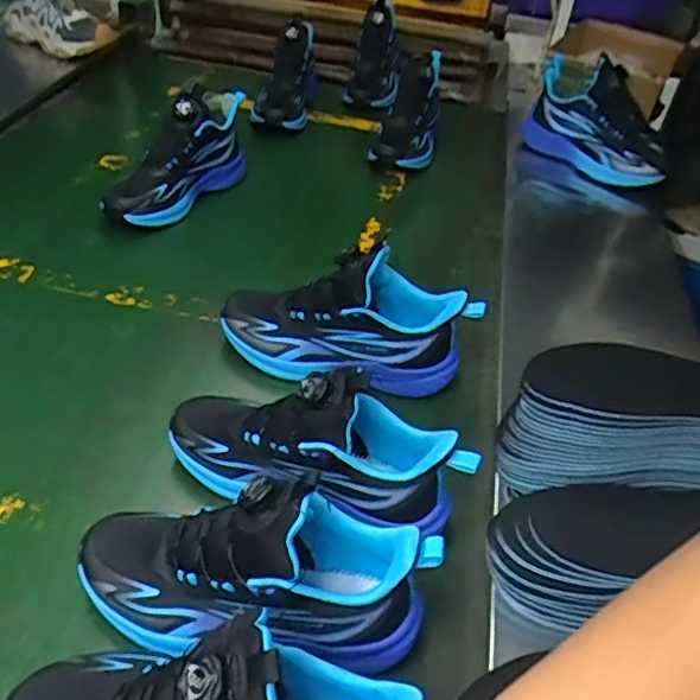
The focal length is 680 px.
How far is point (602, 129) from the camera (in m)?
0.981
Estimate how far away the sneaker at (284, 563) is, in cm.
48.6
